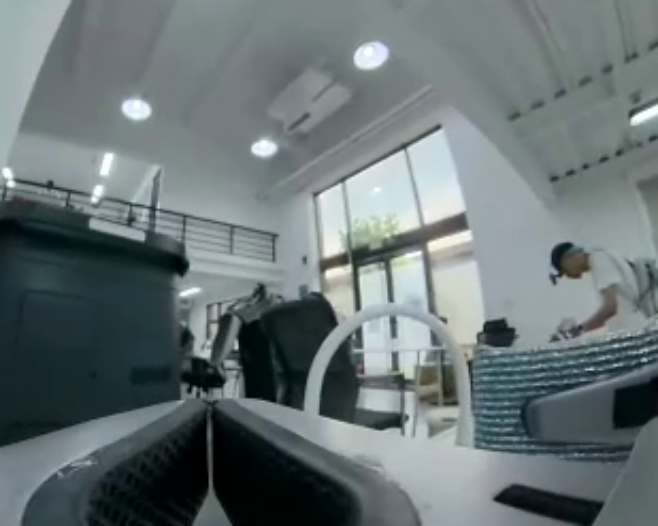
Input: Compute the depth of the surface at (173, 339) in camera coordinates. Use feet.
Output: 2.2
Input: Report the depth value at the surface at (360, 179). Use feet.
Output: 20.9
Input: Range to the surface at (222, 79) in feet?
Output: 14.4
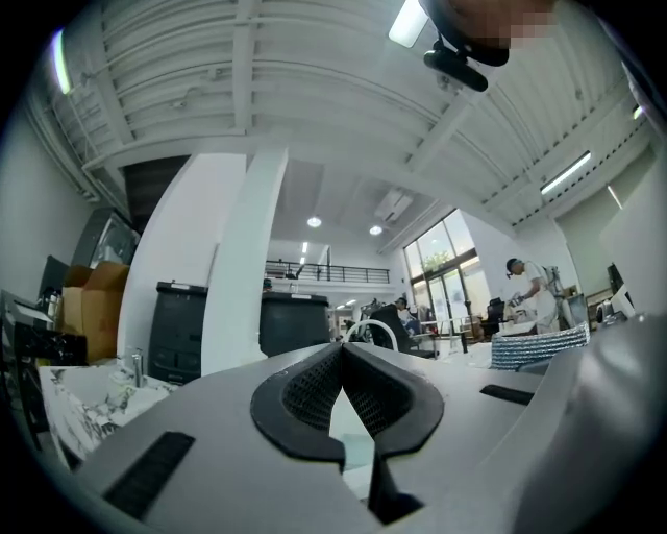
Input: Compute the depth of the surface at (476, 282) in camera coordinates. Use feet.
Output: 11.9
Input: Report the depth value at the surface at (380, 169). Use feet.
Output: 5.0
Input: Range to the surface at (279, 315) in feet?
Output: 3.1
